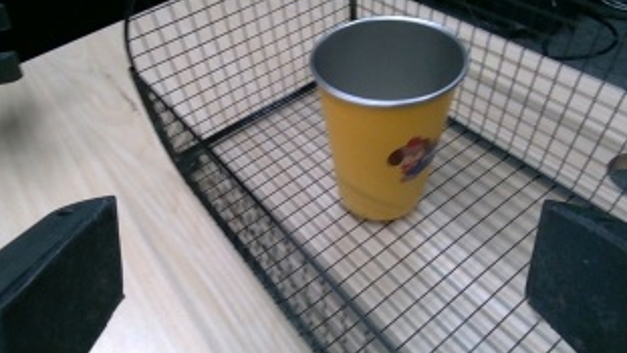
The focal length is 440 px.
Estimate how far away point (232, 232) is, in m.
0.32
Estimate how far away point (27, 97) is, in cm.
48.4
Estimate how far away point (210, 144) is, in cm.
38.9
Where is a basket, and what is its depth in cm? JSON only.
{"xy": [186, 152], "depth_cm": 37.2}
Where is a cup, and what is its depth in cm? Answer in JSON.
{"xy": [388, 130], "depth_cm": 23.0}
